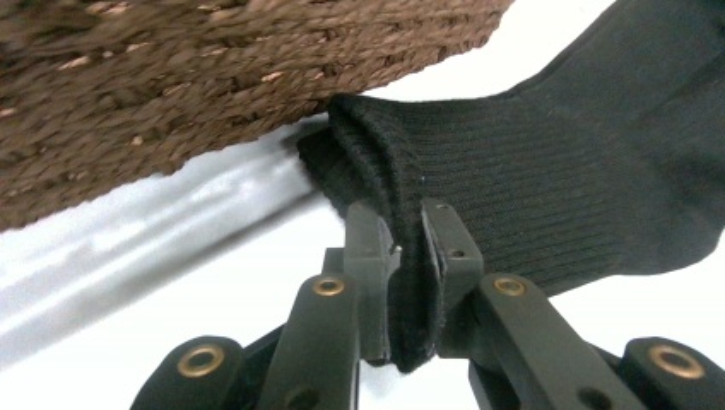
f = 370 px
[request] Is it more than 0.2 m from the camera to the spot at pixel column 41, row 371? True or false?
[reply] false
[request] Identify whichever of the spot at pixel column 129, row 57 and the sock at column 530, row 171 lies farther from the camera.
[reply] sock at column 530, row 171
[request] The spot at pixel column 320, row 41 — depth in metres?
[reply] 0.101
